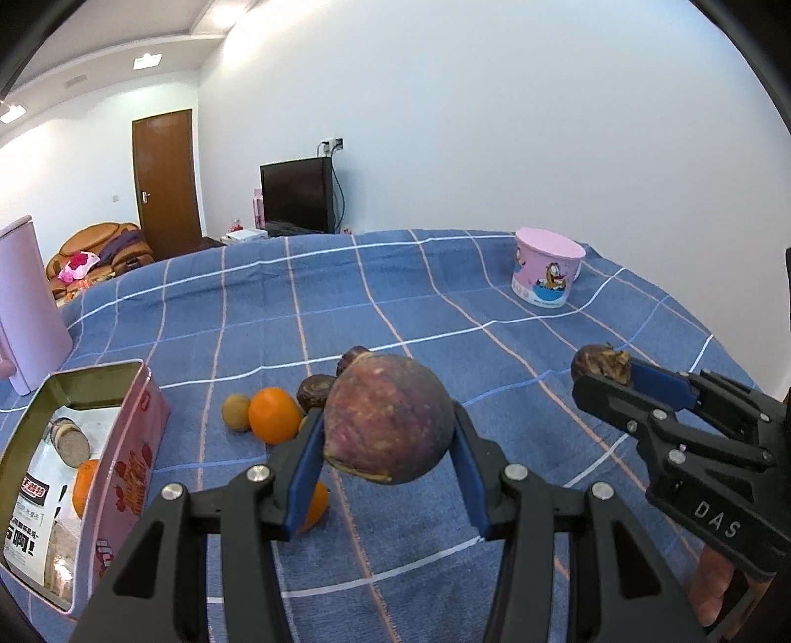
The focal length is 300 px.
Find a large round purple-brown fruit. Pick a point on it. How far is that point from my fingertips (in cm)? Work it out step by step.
Where the fingertips would meet: pixel (386, 417), depth ~ 13.1 cm
Large round purple-brown fruit: pixel (391, 396), depth ~ 9.3 cm
Ahead = object depth - fingertip depth = 9.3 - 13.1 = -3.8 cm
Right of the fingertips ~ 0.2 cm
Down from the fingertips ~ -1.7 cm
Distance = sqrt(ahead**2 + right**2 + down**2) = sqrt((-3.8)**2 + 0.2**2 + (-1.7)**2) = 4.2 cm
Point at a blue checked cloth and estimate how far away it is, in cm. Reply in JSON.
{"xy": [396, 306], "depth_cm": 34.8}
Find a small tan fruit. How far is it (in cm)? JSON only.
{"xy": [236, 411], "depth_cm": 18.1}
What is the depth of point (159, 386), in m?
0.218
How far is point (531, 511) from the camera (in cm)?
6.0
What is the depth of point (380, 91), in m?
1.101
